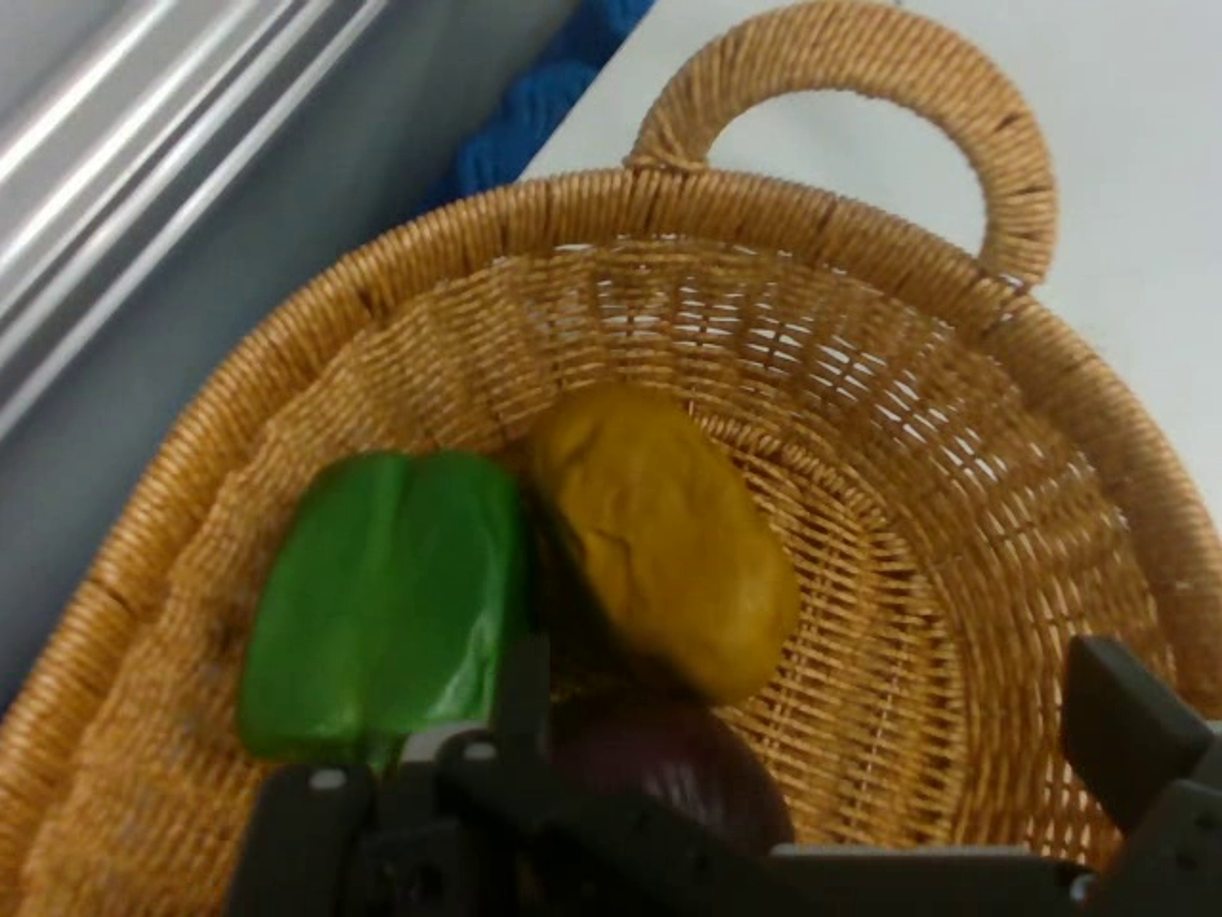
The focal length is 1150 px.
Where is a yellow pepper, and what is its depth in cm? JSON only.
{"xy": [659, 533], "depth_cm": 28.8}
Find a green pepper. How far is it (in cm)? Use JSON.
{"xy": [394, 600], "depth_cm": 27.1}
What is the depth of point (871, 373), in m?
0.339
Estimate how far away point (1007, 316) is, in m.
0.299
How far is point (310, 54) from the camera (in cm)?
51.0
